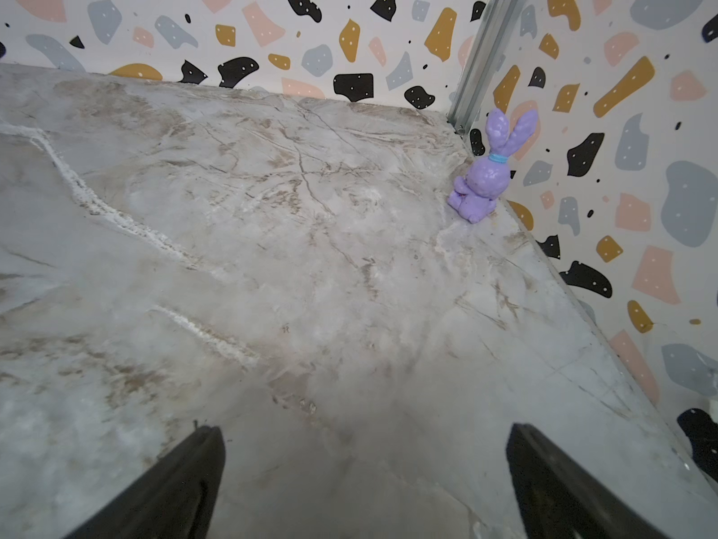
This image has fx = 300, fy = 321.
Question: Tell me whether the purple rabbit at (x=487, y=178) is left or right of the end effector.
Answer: right

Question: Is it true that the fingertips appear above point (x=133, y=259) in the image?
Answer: nope

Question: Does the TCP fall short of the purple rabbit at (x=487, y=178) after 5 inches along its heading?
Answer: yep

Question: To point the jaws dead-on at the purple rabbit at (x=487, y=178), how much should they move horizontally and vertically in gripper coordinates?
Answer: right 3.8 inches, up 1.5 inches

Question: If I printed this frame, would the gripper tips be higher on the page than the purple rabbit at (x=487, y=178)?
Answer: nope

